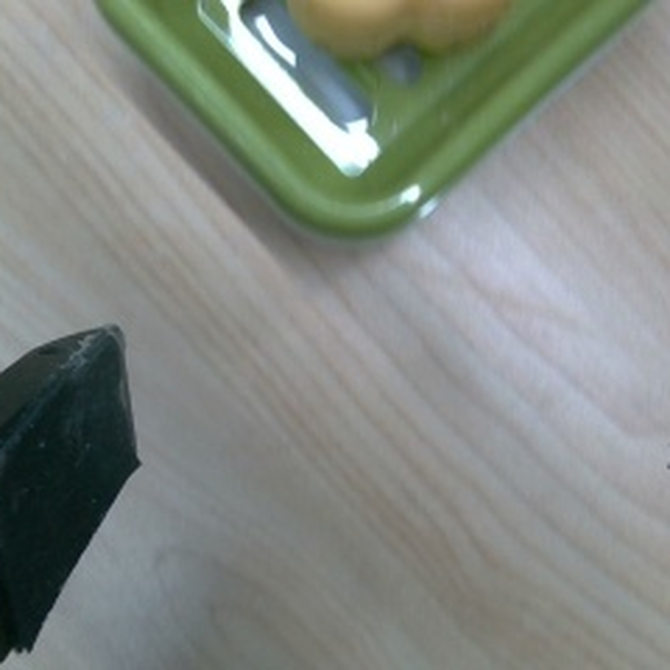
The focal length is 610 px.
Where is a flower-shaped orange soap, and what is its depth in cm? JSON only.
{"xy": [355, 29], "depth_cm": 13.4}
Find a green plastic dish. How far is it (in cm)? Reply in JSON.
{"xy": [277, 127], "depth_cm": 12.4}
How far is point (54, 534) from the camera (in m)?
0.071
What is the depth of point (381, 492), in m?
0.167
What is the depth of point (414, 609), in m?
0.168
